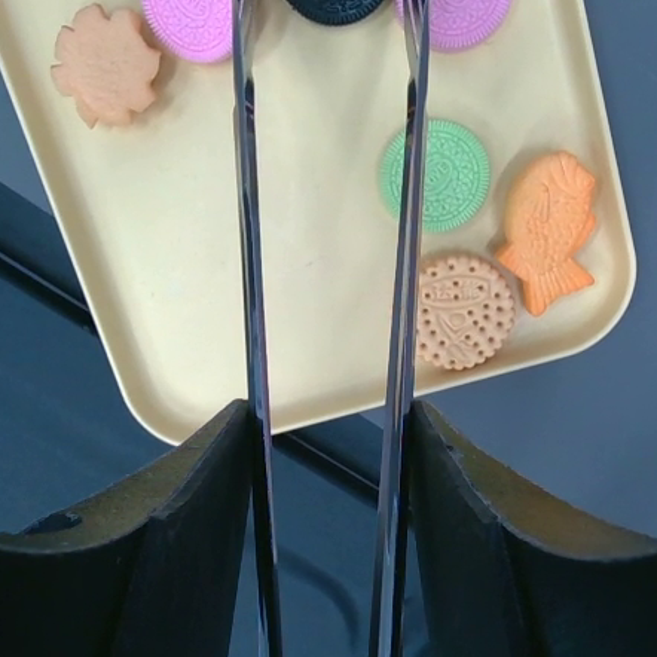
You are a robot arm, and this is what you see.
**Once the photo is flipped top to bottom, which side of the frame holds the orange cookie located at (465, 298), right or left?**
right

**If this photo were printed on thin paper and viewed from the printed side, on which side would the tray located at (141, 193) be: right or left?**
left

